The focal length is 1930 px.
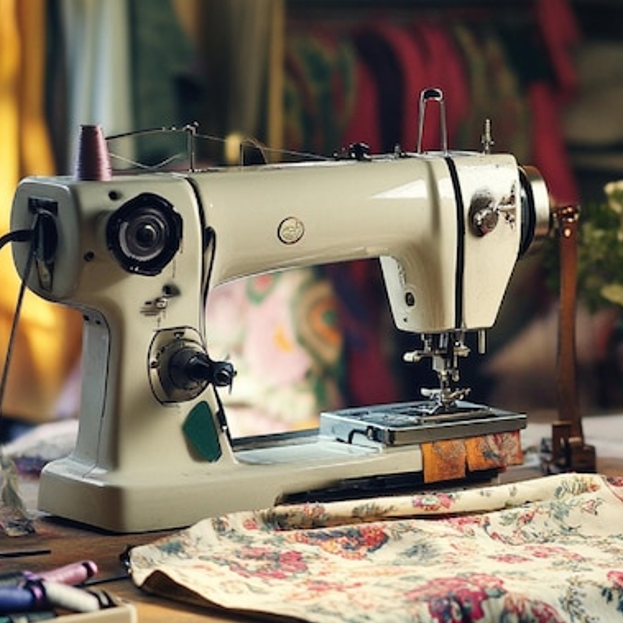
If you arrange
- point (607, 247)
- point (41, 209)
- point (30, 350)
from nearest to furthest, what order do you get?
point (41, 209) → point (607, 247) → point (30, 350)

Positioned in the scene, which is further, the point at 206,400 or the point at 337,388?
the point at 337,388

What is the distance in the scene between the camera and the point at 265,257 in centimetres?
228

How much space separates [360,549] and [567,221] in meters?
0.69

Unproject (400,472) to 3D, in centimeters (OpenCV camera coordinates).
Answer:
(11, 19, 232)

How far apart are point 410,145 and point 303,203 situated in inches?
83.3

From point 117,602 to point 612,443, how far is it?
114cm

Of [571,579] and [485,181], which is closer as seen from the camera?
[571,579]

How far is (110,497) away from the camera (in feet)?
7.08

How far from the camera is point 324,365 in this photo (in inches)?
162

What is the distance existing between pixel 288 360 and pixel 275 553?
1962 millimetres

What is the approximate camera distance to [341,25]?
4.55 meters

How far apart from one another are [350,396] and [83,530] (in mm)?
2168

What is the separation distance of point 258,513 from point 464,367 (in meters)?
2.45

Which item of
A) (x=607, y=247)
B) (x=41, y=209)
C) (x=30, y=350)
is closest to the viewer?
(x=41, y=209)

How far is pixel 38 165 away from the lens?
4.11 metres

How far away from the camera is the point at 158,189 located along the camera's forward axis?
217 centimetres

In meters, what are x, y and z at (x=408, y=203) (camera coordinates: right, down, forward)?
(0.12, -0.13, 2.34)

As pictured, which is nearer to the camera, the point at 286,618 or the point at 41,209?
the point at 286,618

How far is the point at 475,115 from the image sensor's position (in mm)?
4594

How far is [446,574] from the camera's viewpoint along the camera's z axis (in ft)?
6.36

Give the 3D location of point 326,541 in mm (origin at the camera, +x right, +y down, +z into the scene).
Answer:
(16, 246, 2067)

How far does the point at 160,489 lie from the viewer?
2.17 metres
